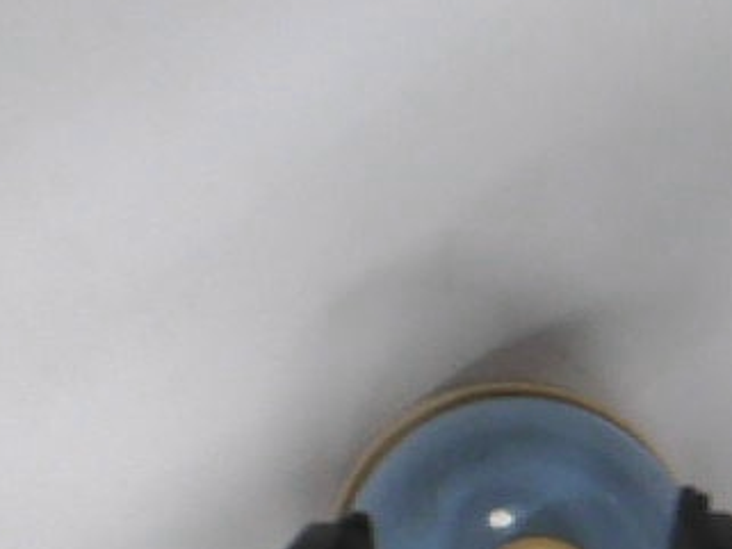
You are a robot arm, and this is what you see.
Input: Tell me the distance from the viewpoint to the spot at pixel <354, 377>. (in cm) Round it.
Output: 19 centimetres
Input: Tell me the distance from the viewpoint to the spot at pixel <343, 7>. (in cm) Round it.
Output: 20 centimetres
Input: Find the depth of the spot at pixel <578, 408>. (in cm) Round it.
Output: 17 centimetres
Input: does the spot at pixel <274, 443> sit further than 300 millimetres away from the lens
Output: no
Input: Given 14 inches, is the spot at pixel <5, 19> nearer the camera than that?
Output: yes
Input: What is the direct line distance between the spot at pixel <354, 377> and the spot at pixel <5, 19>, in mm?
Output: 85 millimetres
